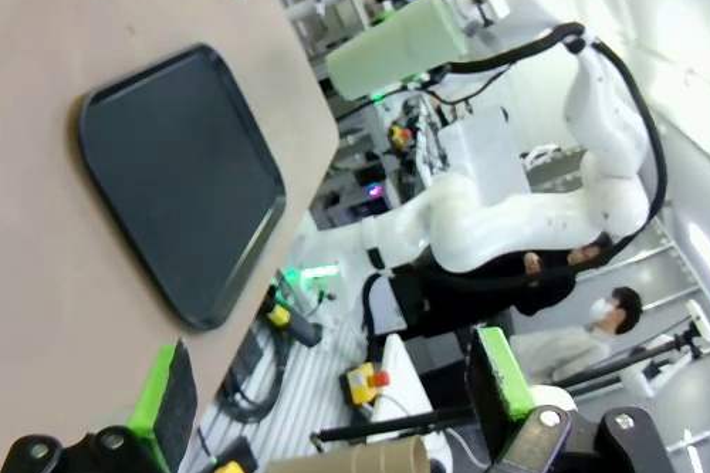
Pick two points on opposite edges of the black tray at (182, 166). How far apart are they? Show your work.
Actual span ≈ 26.3 cm
Opposite edges: (135, 74), (242, 287)
Span in the image = sqrt((242 - 135)^2 + (287 - 74)^2) = 238 px
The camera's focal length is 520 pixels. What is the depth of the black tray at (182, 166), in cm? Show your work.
Distance = focal length * actual span / span in the image = 520 * 26.3 / 238 = 57.5 cm
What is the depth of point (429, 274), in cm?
253.6
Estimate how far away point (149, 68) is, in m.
0.54
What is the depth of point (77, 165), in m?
0.42
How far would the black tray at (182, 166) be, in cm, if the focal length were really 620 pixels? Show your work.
Distance = focal length * actual span / span in the image = 620 * 26.3 / 238 = 68.5 cm
